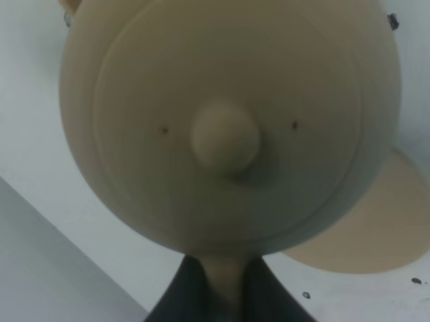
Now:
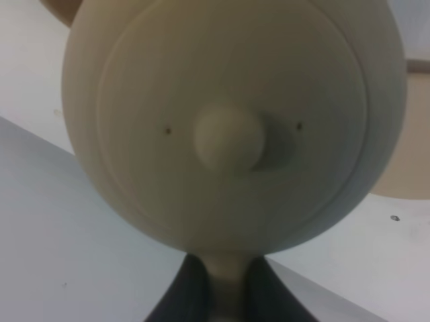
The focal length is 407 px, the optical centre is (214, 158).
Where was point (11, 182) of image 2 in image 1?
out of view
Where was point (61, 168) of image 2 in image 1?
out of view
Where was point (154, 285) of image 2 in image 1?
out of view
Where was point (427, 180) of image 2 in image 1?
[349, 244]
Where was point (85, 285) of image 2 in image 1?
out of view
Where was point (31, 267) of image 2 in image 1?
out of view
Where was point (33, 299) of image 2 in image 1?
out of view
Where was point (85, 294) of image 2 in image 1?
out of view
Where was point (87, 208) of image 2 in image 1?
out of view
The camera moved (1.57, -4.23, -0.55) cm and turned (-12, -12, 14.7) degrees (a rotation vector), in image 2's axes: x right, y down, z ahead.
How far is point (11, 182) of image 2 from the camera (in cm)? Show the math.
Same point in image 1: out of view, so can't triangulate
Depth by eye ~ 40.9 cm
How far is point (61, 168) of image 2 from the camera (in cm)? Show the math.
Same point in image 1: out of view, so can't triangulate
Depth by eye ~ 44.0 cm
